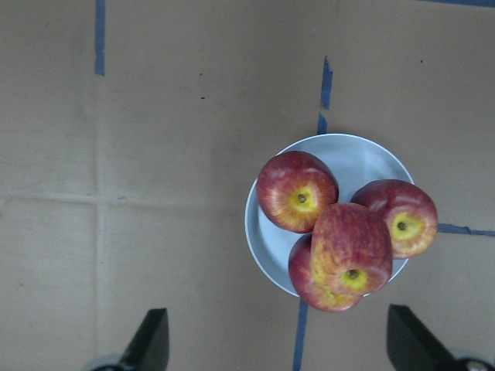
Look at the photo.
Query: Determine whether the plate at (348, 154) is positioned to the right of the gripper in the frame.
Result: Yes
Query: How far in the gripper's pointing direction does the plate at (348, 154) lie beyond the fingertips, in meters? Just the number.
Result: 0.219
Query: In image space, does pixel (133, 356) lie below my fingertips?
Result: Yes
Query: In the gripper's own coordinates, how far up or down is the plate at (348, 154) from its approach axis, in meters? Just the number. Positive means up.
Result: 0.069
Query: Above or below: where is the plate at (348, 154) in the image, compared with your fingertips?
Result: Above
